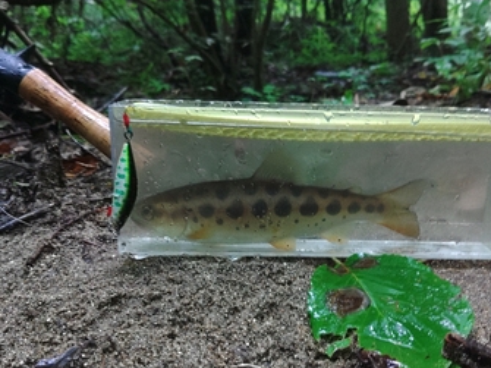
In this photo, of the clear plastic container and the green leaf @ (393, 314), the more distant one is the clear plastic container.
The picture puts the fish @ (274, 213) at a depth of 38.1 cm.
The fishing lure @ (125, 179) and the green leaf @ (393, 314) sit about 13.9 cm from each other.
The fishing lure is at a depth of 35.8 cm.
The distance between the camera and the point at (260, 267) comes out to 37.7 cm.
